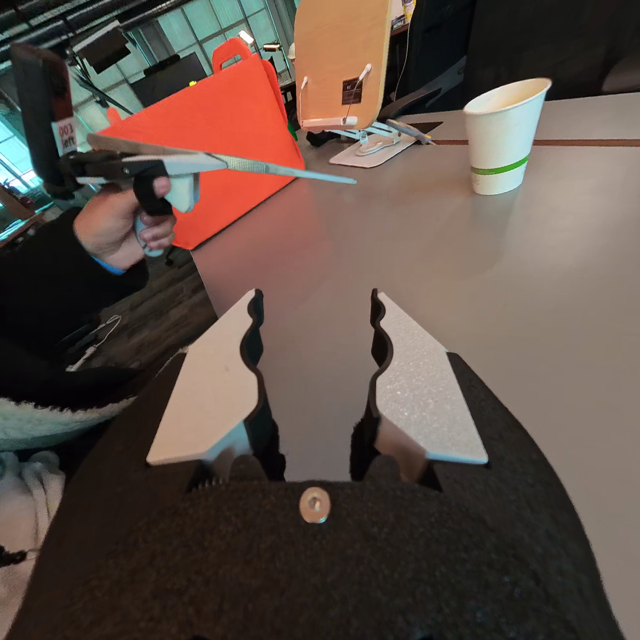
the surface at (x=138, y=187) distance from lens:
285 mm
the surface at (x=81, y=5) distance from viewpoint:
4354 mm
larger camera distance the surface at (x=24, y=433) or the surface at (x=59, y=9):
the surface at (x=59, y=9)
